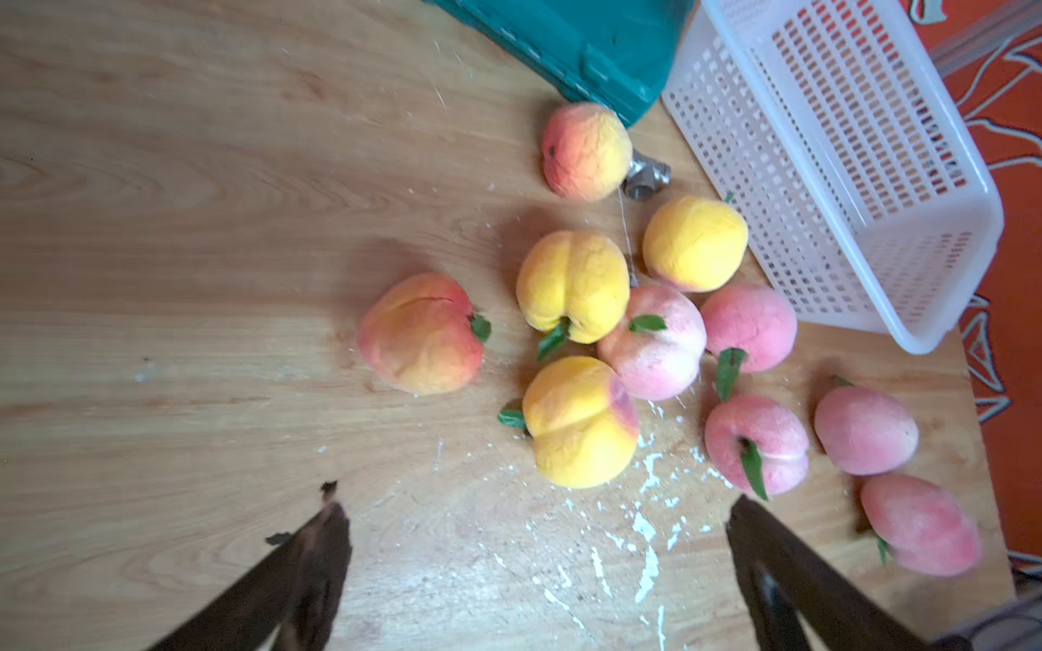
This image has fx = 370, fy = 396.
1. Which edge of the photo, right or left, is the pink peach at (x=750, y=416) farther from?
Left
2. In a mirror-image copy of this picture, where would the pink peach at (x=750, y=416) be relative to the orange-red peach at (x=421, y=346): left or right?
Left
